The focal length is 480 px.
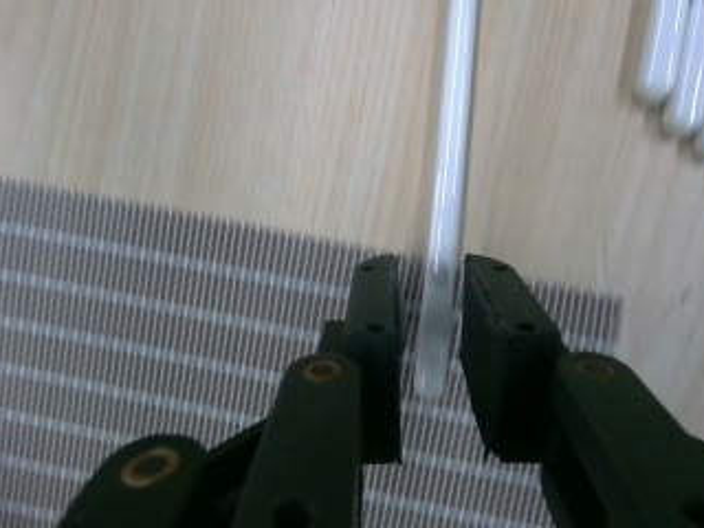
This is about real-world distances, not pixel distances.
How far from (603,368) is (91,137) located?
0.444 ft

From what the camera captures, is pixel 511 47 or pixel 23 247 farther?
pixel 23 247

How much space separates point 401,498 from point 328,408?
7.8 centimetres

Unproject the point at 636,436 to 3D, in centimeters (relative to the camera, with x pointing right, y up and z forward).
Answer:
(3.4, -2.0, 5.3)

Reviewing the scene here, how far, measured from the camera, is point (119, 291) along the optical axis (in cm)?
13.4

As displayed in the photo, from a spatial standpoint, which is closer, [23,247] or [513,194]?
[513,194]

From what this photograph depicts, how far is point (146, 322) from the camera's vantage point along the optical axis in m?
0.134

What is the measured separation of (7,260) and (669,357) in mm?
178

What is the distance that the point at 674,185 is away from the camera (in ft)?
0.364

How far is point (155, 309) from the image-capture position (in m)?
0.133

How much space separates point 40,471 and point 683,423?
17.3 centimetres

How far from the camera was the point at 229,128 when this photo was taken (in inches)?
5.04

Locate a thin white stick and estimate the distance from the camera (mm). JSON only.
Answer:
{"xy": [449, 188], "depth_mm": 119}

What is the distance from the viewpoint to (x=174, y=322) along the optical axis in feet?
0.434

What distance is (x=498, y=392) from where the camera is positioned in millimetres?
73

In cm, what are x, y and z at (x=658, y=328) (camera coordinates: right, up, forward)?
(7.7, -1.6, 11.3)

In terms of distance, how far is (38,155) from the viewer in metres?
0.137
